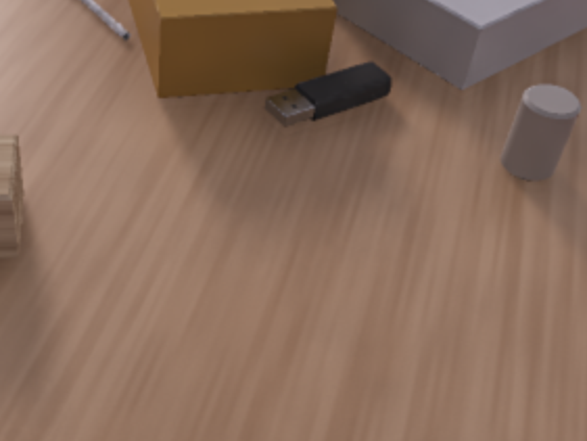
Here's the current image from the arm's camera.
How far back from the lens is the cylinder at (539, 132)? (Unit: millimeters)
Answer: 304 mm
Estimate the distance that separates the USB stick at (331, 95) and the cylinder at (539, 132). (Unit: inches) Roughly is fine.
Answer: 3 in
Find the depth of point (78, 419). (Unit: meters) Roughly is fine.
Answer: 0.22 m
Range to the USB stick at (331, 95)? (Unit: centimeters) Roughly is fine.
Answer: 33 cm
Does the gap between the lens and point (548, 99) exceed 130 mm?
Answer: yes
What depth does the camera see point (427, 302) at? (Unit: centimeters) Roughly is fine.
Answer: 27 cm
